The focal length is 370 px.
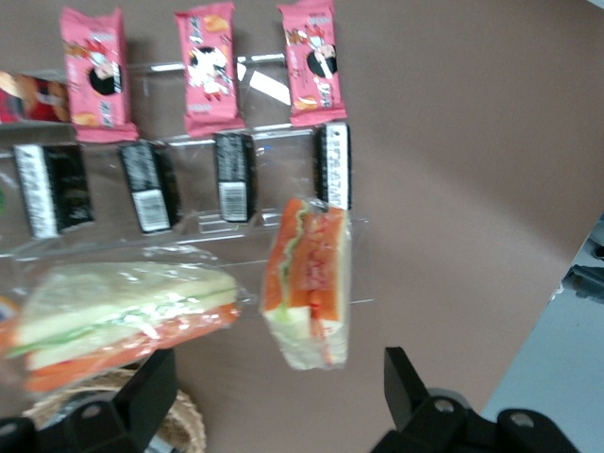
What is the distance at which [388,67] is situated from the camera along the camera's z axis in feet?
1.396

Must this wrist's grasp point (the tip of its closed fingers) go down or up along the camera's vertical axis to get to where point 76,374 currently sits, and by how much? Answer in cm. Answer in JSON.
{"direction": "down", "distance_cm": 3.5}

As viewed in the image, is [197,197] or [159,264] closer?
[159,264]

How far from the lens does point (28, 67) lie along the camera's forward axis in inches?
15.40

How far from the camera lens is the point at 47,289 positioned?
227mm

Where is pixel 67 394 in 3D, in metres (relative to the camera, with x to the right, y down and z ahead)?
(-0.275, 0.194, 0.415)

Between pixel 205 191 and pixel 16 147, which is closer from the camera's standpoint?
pixel 16 147

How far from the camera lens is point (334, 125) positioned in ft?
0.963

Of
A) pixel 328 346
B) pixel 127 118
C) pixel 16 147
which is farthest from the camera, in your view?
pixel 127 118

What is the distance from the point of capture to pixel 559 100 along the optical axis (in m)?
0.451

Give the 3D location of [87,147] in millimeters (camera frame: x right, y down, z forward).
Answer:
(-229, -83, 378)

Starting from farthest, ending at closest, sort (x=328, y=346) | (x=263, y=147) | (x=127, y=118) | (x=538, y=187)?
(x=538, y=187) > (x=263, y=147) > (x=127, y=118) > (x=328, y=346)

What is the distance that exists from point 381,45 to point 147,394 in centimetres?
42.7

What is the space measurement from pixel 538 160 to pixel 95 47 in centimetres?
51.9

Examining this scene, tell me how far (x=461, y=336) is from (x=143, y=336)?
42.5 centimetres

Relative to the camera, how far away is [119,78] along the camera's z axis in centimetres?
34.5

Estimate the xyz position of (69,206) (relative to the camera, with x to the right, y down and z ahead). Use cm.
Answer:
(-20.0, -1.8, 30.4)

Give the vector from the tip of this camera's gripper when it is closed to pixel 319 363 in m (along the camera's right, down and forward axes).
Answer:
(0.019, 0.040, 0.093)

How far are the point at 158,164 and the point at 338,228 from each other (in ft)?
0.506

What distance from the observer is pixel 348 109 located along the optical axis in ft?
1.412

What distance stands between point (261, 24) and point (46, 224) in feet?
0.978

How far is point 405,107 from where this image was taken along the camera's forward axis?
1.431 ft

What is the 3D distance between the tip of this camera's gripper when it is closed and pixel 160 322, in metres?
0.133

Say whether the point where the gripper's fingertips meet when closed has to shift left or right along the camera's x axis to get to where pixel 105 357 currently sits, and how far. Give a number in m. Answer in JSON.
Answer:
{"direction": "left", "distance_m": 0.116}

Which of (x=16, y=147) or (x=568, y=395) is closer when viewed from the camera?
(x=16, y=147)

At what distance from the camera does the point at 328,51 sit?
13.94 inches

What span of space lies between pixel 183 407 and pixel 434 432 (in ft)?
1.486
